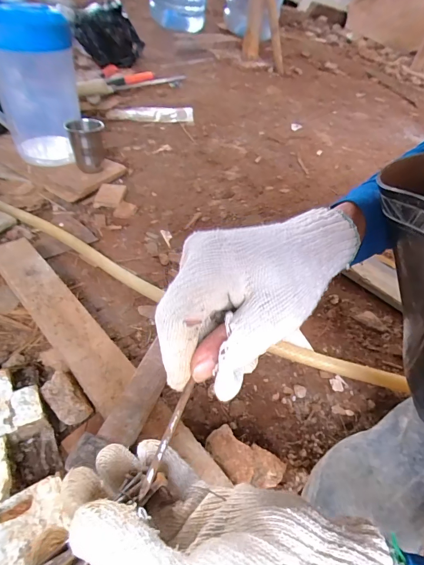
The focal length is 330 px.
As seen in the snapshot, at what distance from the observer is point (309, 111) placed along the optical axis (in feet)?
3.364

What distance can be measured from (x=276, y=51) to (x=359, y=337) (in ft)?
3.721

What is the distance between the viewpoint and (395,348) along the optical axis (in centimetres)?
47.6

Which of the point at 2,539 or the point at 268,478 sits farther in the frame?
the point at 268,478

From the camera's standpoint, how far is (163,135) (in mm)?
883

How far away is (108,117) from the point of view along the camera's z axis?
3.142ft

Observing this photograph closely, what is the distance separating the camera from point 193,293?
0.185 meters

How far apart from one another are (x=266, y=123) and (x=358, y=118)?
31.0cm

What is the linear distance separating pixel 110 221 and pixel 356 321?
1.559 feet

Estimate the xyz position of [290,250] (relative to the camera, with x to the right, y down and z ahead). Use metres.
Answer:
(0.048, -0.020, 0.200)

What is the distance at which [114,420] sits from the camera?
0.328 meters

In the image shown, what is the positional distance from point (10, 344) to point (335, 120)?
1.023m

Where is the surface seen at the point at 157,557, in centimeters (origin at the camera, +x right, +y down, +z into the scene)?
(-2.5, 12.6, 15.3)

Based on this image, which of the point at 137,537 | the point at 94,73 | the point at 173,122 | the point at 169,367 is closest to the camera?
the point at 137,537

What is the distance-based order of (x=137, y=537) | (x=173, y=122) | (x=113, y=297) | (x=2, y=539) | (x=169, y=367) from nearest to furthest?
(x=137, y=537), (x=169, y=367), (x=2, y=539), (x=113, y=297), (x=173, y=122)

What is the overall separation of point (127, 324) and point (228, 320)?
11.86 inches

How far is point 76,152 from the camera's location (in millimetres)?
706

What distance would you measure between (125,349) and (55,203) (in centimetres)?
38.6

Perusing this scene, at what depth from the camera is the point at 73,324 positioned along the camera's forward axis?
0.421 m

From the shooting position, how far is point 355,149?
0.886m

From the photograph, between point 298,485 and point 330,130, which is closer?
point 298,485

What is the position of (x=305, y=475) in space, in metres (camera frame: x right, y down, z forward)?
(0.101, 0.208, 0.359)

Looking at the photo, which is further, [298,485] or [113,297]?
[113,297]
